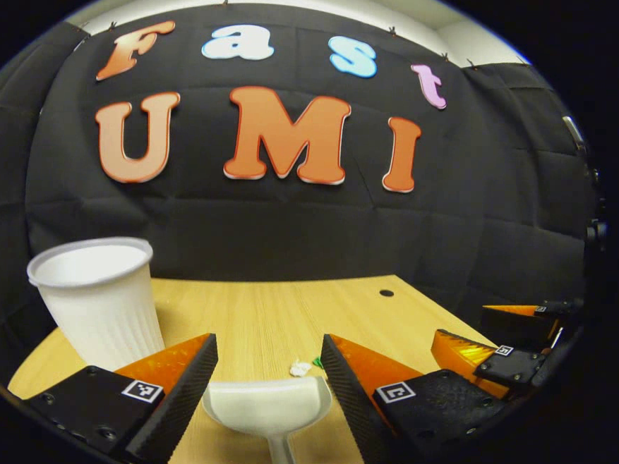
How much further from the camera does the surface at (x=299, y=123) appear to be than the surface at (x=195, y=123)? Round it.
roughly 3 inches
Depth of the surface at (x=368, y=109) from the viewer? Round it.
roughly 24 inches
Tell me the distance between the surface at (x=390, y=243) and the surface at (x=433, y=240). Round it.
roughly 9 inches
Guess how far the surface at (x=433, y=240) is from the lens. Round it.
roughly 32 inches
between the surface at (x=120, y=135) and the surface at (x=390, y=243) which is further from camera
the surface at (x=390, y=243)
Looking at this photo, what's the depth of the surface at (x=104, y=143)? Round it.
roughly 15 inches
